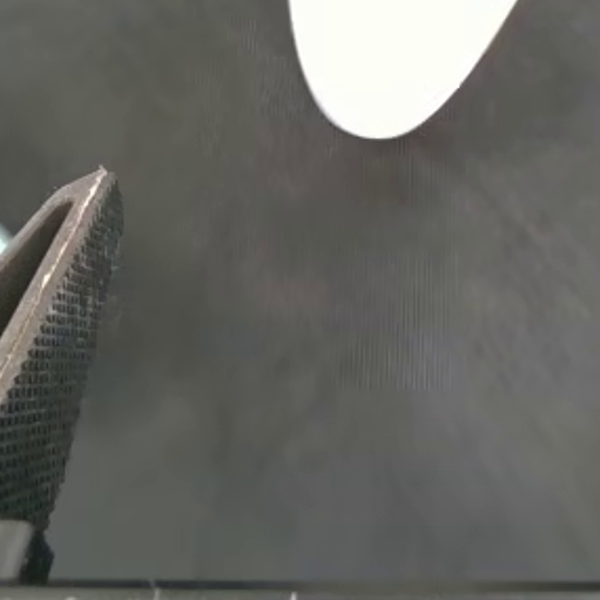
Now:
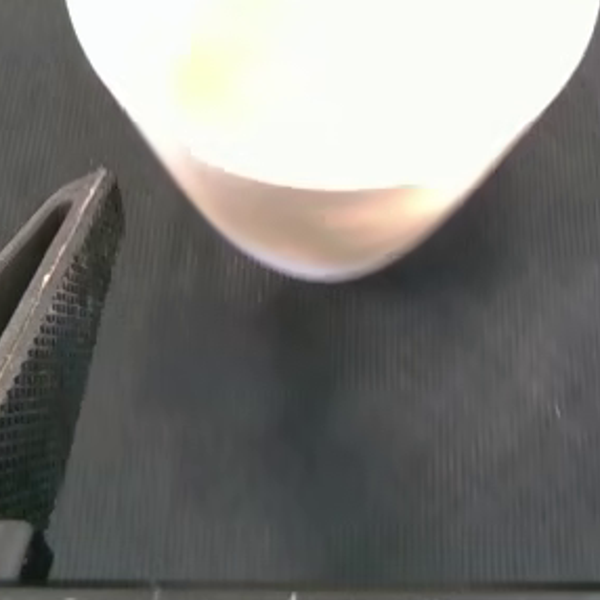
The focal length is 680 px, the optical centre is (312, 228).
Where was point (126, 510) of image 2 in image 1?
[242, 269]
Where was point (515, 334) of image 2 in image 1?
[498, 174]
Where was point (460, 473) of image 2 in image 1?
[461, 255]
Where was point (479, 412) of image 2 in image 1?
[474, 220]
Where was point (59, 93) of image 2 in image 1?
[190, 7]
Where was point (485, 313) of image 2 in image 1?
[479, 160]
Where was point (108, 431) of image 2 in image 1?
[228, 221]
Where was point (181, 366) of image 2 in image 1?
[277, 183]
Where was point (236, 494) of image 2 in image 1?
[314, 262]
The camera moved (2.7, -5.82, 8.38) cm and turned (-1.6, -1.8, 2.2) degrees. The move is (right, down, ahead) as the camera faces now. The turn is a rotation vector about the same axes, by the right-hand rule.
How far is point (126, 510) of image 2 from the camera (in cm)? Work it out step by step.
Same point in image 1: (242, 269)
Lens distortion: small
With the camera's turn undone = (242, 269) rotated by (1.6, 1.8, -2.2) degrees = (265, 252)
Shift in y = 252 - 510 = -258 px
Pixels from centre = 252 - 228 = 24 px
Depth = (focal length * move down - pixels from centre * move ahead) / shift = (680 * (-5.82) - 24 * 8.38) / (-258) = (-3957.6 - 201.12) / (-258) = -4158.72 / (-258) = 16.1 cm
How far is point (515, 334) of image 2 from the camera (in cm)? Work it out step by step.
Same point in image 1: (498, 174)
Lens distortion: small
With the camera's turn undone = (498, 174) rotated by (1.6, 1.8, -2.2) degrees = (519, 147)
Shift in y = 147 - 334 = -187 px
Pixels from centre = 147 - 228 = -81 px
Depth = (focal length * move down - pixels from centre * move ahead) / shift = (680 * (-5.82) - (-81) * 8.38) / (-187) = (-3957.6 - (-678.78)) / (-187) = -3278.82 / (-187) = 17.5 cm
